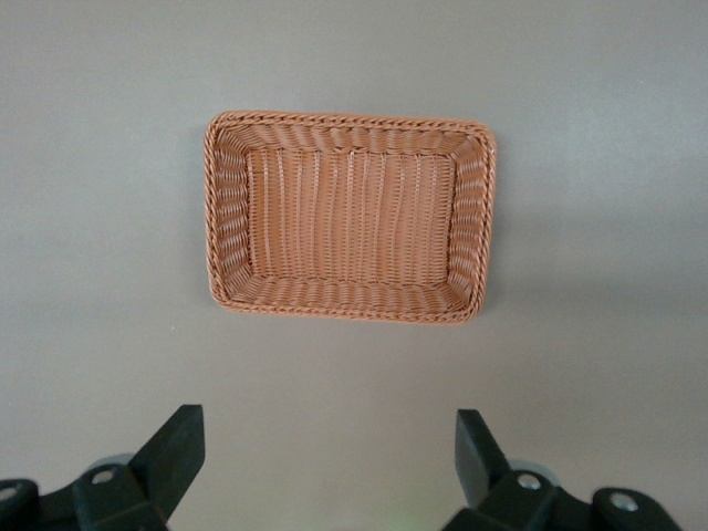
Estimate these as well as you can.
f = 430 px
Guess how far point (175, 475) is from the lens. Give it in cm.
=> 12.9 centimeters
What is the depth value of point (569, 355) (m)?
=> 0.601 meters
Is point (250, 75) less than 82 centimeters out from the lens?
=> Yes
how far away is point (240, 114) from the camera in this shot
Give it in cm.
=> 49.8 centimeters
